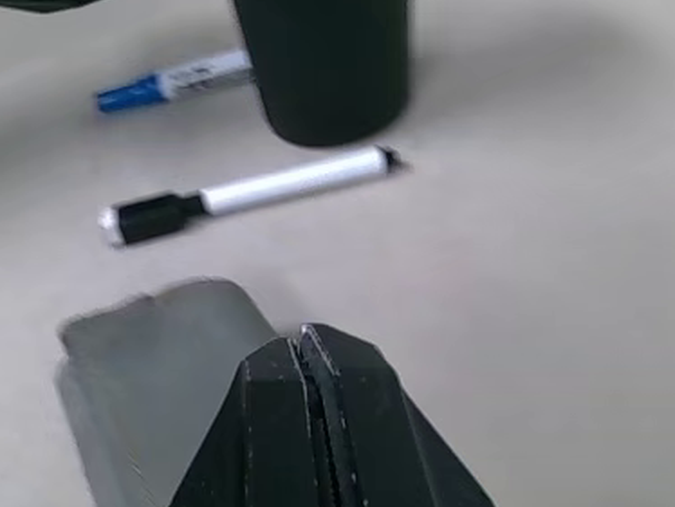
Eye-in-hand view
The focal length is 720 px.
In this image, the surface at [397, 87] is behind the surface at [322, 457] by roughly 23 cm.
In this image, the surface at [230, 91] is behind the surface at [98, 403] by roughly 16 cm.
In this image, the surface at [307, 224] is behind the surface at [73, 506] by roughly 7 cm.
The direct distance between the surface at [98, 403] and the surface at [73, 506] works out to 4 cm.
